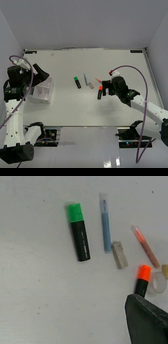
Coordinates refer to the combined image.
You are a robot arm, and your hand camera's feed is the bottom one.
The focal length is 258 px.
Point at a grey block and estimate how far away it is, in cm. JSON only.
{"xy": [120, 255], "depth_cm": 52.3}
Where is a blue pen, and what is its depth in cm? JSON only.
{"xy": [106, 223], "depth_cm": 51.0}
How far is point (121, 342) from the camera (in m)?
0.53
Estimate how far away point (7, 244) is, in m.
0.41
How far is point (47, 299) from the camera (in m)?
0.44
